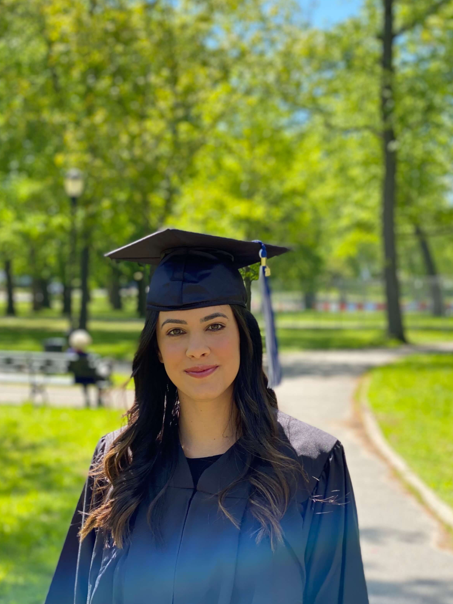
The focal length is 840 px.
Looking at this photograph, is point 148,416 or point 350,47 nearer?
point 148,416

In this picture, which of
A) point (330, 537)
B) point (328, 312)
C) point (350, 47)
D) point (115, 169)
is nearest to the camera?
point (330, 537)

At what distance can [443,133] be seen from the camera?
85.4ft

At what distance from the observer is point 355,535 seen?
7.10 ft

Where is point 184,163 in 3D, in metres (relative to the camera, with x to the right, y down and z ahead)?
(-0.93, -3.07, 18.68)

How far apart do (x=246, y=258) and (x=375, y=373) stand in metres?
15.6

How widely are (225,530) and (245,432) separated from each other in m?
0.27

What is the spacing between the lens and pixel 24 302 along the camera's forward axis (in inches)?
2971

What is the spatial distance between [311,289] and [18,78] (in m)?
21.7

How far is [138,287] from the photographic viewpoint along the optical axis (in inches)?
256

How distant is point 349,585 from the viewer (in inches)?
83.4

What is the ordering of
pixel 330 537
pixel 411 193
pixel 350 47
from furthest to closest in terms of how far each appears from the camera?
pixel 411 193 > pixel 350 47 > pixel 330 537

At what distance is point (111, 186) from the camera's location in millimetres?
18626

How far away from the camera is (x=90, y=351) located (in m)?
21.1

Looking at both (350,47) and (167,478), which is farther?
(350,47)

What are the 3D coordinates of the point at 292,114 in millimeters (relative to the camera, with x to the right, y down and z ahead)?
(2045, -5794, 26077)

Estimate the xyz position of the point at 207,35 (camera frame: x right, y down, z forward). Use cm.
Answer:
(-42, -595, 1879)

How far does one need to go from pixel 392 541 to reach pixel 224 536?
498 cm

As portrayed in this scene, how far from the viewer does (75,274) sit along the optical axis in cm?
4577

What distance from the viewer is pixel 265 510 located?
2.08 m

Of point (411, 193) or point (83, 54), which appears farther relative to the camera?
point (411, 193)

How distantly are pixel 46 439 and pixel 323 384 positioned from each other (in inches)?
292

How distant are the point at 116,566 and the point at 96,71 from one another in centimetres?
1882
